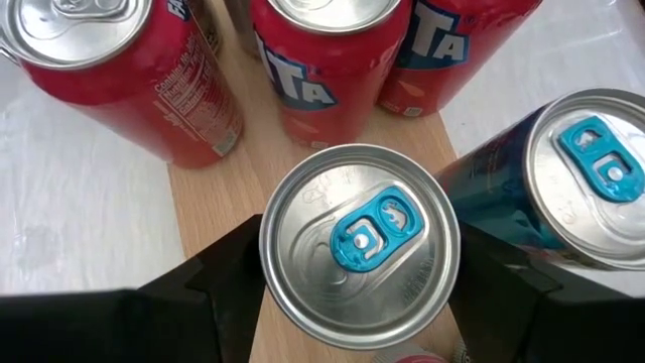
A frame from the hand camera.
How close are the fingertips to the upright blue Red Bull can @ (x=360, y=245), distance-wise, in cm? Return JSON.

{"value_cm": 2.6}

